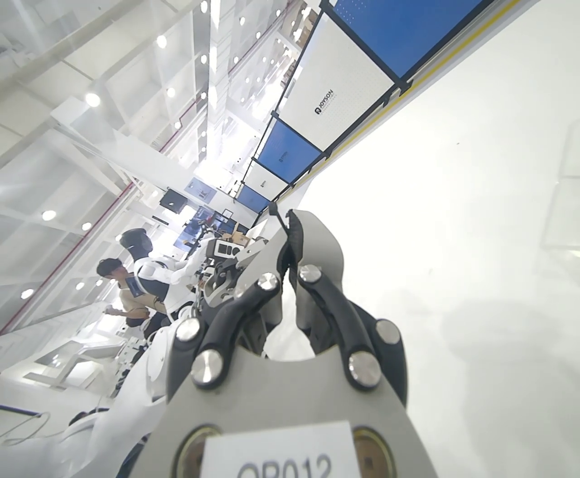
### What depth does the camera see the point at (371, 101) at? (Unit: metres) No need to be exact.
2.3 m

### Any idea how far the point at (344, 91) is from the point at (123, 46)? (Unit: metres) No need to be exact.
5.3 m

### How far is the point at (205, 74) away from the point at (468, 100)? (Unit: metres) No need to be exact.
8.5 m

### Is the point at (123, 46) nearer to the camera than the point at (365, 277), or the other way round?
the point at (365, 277)

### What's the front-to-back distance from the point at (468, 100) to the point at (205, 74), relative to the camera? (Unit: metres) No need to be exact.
6.3 m

